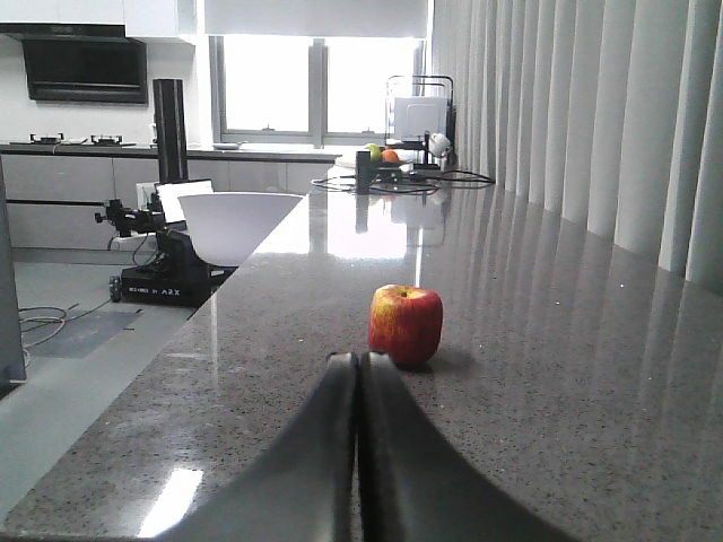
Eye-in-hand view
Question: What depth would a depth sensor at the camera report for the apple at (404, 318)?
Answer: 485 mm

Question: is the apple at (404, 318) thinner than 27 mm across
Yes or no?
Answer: No

